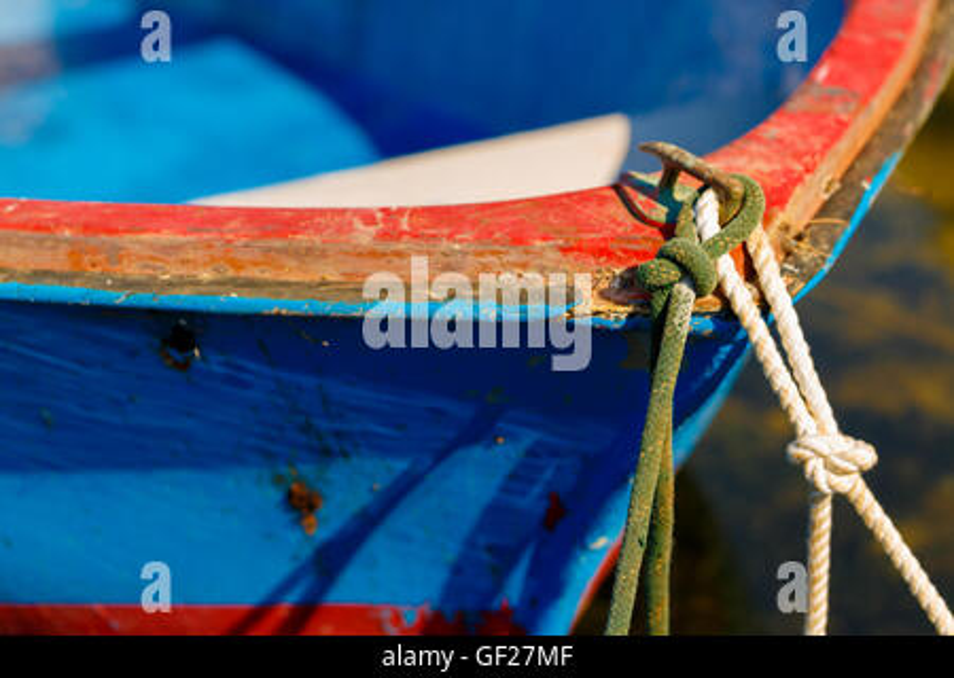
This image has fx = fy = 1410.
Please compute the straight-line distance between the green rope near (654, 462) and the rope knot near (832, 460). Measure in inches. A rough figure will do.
3
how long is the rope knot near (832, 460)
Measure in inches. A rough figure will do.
2
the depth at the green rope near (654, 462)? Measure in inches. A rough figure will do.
28
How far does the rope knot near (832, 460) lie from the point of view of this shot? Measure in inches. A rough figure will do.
27
